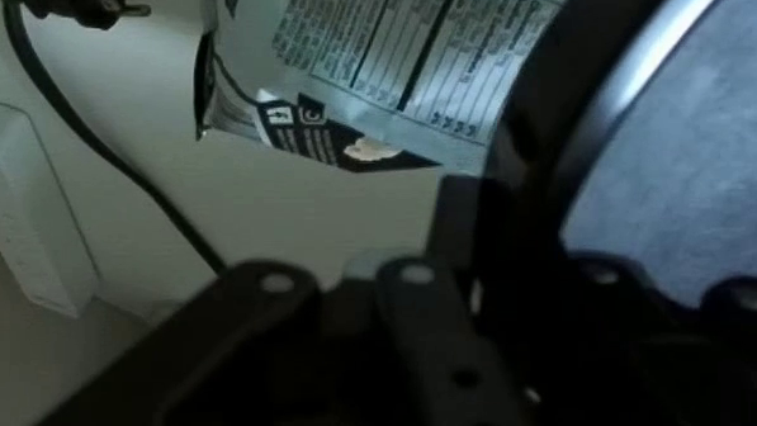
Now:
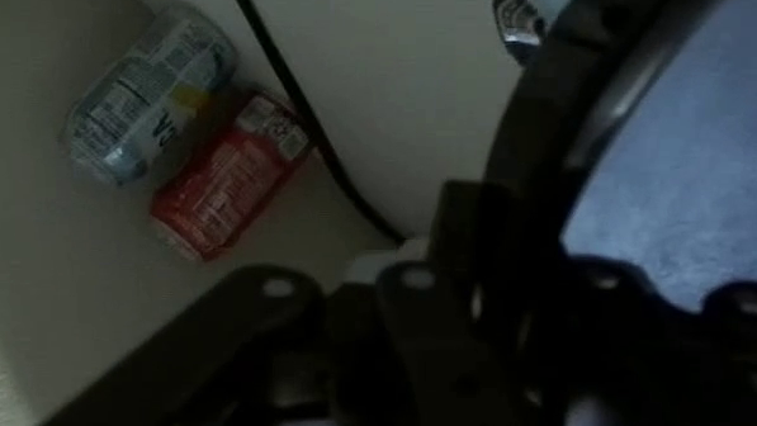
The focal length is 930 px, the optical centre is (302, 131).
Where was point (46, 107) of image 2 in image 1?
out of view
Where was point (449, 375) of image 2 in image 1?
on the gripper
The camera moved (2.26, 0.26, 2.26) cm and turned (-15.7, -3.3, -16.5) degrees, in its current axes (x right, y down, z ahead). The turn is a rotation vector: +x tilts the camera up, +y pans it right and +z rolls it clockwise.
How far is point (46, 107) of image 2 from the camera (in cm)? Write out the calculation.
Match in image 1: out of view, so can't triangulate
Depth by eye: about 64.5 cm
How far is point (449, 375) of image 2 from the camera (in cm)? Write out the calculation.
Match in image 1: it moves with the camera, so can't triangulate
Depth by eye: about 9.8 cm
